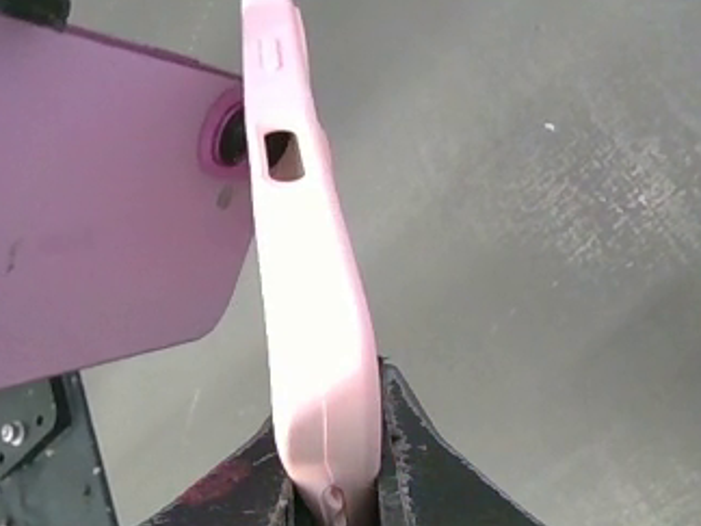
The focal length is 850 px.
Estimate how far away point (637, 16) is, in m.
0.305
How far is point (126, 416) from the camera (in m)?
0.437
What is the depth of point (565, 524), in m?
0.284
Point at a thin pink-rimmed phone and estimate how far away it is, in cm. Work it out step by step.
Location: (323, 364)
Edge pixels: (268, 352), (374, 342)
Apparent span = √((374 - 268)² + (352 - 342)²) = 106 px
True span ≈ 1.2 cm
Depth = focal length × true span / apparent span = 850 × 1.2 / 106 = 9.6 cm
